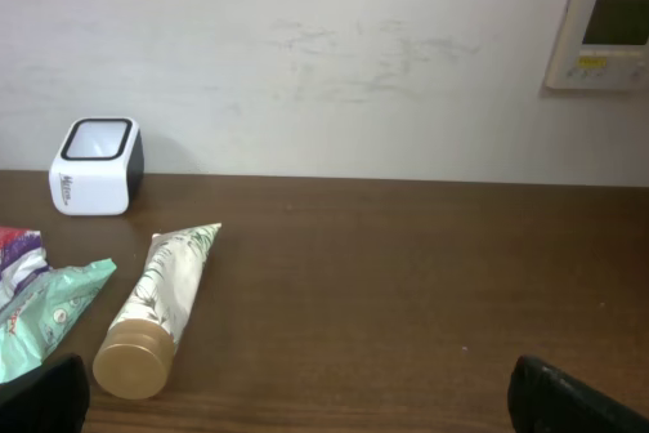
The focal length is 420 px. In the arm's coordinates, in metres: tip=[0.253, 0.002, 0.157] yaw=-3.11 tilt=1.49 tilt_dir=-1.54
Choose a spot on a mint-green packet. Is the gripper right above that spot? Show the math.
Mint-green packet: at (18, 342)
Spot straight below the gripper: below the picture
Offset right in the picture ≈ -0.184 m
Offset up in the picture ≈ 0.138 m
Picture right, in the arm's axes = (cos(yaw), sin(yaw)) = (cos(-3.11), sin(-3.11)) = (-1.000, -0.032)
Picture up, in the arm's axes = (-sin(yaw), cos(yaw)) = (0.032, -1.000)
Move = offset right × picture right + offset up × picture up = -0.184 × (-1.000, -0.032) + 0.138 × (0.032, -1.000) = (0.188, -0.132) m
Goal = tip + move = (0.253, 0.002) + (0.188, -0.132) = (0.441, -0.130) m
Length of the move = √(0.188² + (-0.132)²) = 0.230 m
Lined up (within 0.02 m)? 0.230 ≥ 0.02, so no
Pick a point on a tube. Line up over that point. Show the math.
Tube: at (133, 360)
Spot straight below the gripper: below the picture
Offset right in the picture ≈ -0.102 m
Offset up in the picture ≈ 0.126 m
Picture right, in the arm's axes = (cos(yaw), sin(yaw)) = (cos(-3.11), sin(-3.11)) = (-1.000, -0.032)
Picture up, in the arm's axes = (-sin(yaw), cos(yaw)) = (0.032, -1.000)
Move = offset right × picture right + offset up × picture up = -0.102 × (-1.000, -0.032) + 0.126 × (0.032, -1.000) = (0.106, -0.123) m
Goal = tip + move = (0.253, 0.002) + (0.106, -0.123) = (0.359, -0.121) m
Length of the move = √(0.106² + (-0.123)²) = 0.162 m
Lined up already (within 0.02 m)? 0.162 ≥ 0.02, so no
